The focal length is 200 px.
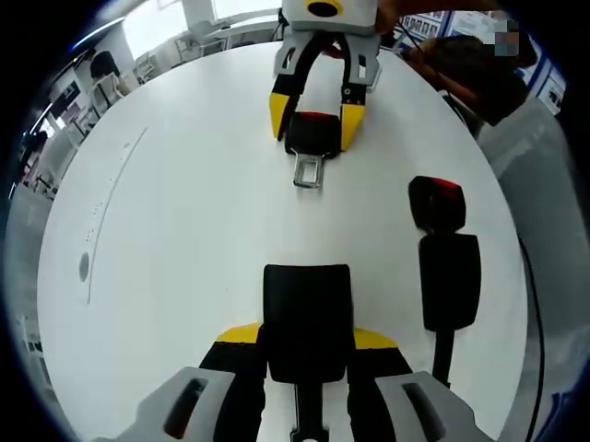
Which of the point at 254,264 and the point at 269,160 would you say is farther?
the point at 269,160

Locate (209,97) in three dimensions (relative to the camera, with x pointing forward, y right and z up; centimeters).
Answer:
(22.6, -15.4, 22.5)

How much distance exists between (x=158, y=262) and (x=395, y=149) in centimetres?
25.9

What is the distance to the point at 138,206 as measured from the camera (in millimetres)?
157

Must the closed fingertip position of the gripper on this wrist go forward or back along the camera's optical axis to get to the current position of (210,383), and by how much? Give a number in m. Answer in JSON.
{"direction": "back", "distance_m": 0.068}

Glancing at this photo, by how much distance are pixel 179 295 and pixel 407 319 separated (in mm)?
179

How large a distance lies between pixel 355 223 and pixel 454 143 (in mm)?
216

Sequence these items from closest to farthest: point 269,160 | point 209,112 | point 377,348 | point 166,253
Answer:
point 377,348 < point 166,253 < point 269,160 < point 209,112

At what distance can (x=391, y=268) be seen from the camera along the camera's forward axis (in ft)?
0.447

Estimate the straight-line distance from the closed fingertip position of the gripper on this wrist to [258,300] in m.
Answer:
0.041

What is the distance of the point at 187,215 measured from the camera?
15.2 centimetres

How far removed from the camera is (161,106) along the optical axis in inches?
9.35

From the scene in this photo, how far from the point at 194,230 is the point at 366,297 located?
147 millimetres

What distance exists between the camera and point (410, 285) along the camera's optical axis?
0.430ft

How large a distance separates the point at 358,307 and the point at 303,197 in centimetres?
9.4

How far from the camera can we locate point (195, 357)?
0.365 feet

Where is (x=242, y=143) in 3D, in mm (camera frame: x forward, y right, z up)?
(180, -65, 98)

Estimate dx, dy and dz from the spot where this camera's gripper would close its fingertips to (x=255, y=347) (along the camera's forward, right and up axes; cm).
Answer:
(-3.9, -2.6, 0.7)

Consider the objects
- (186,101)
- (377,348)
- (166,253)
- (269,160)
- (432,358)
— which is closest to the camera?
(377,348)

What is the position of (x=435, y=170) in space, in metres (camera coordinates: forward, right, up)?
(0.171, 0.143, 0.072)

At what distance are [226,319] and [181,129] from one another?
0.816 ft

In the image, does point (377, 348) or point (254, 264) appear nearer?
point (377, 348)

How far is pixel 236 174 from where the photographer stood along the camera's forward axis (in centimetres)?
16.6

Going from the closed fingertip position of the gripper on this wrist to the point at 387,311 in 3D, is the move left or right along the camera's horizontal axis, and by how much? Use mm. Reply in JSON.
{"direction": "right", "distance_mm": 56}

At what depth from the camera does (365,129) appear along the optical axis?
188 millimetres

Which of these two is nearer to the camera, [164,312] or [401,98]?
[164,312]

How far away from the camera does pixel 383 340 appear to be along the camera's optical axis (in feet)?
0.268
